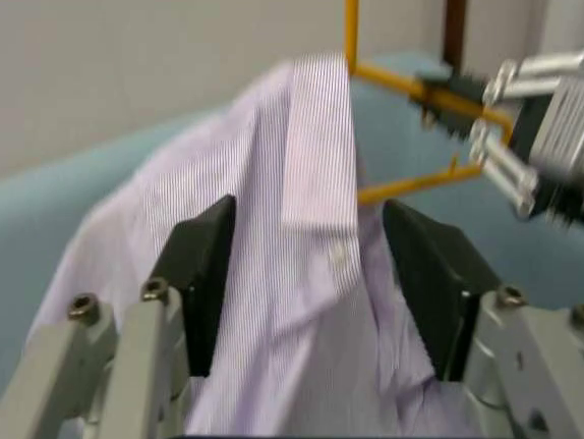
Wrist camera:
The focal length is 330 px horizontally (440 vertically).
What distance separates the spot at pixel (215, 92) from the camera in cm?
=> 68.0 cm.
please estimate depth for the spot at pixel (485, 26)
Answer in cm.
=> 90.5 cm.
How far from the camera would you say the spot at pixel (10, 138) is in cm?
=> 56.1 cm.
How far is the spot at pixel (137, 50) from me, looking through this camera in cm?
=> 59.8 cm.
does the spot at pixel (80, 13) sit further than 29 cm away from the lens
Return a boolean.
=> True
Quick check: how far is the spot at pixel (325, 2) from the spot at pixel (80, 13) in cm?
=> 46.9 cm.
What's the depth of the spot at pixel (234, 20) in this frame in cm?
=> 64.9 cm.
